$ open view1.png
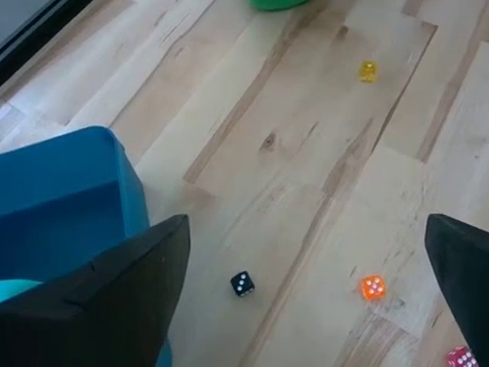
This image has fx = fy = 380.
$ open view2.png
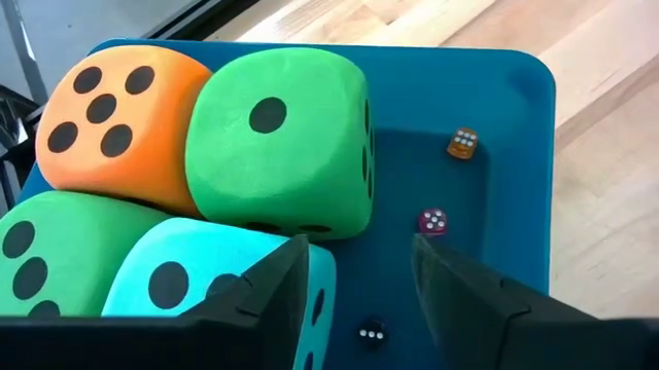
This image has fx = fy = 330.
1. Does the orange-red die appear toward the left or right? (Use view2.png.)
left
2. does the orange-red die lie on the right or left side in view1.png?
right
